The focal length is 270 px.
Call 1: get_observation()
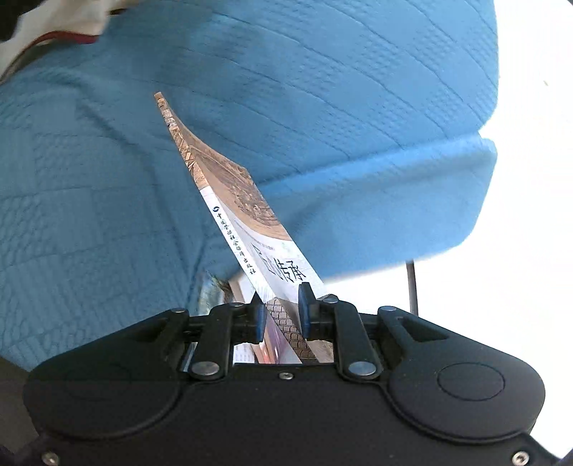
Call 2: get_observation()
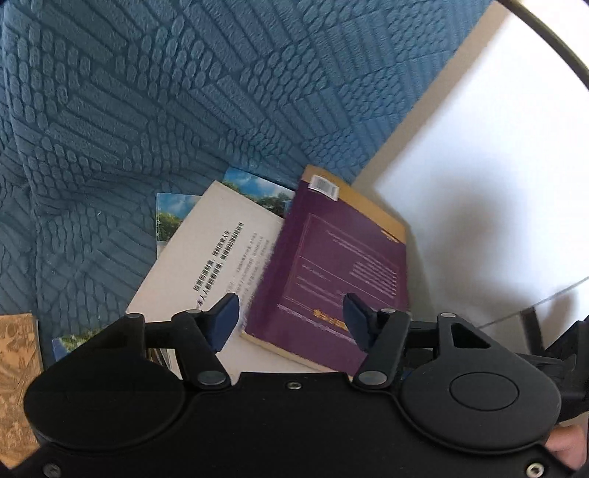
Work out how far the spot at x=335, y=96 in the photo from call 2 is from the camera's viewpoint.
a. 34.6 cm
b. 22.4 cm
b.
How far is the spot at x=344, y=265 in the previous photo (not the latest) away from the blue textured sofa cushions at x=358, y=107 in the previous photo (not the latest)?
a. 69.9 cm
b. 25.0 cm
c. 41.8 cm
c.
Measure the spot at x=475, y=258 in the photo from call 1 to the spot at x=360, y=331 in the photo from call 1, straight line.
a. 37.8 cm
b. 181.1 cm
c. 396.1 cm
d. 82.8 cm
d.
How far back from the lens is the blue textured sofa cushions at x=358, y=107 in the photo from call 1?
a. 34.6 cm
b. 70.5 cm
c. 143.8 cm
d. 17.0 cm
a.
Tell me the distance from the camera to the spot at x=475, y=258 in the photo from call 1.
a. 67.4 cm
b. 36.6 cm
a.
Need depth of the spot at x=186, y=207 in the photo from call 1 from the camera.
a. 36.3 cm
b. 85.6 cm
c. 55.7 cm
a.
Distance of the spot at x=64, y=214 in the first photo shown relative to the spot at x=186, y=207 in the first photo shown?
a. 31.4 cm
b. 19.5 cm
b.
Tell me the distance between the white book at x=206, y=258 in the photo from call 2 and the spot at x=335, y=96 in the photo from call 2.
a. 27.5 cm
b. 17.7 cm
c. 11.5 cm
b.
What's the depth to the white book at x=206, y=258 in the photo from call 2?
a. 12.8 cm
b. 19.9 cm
b.
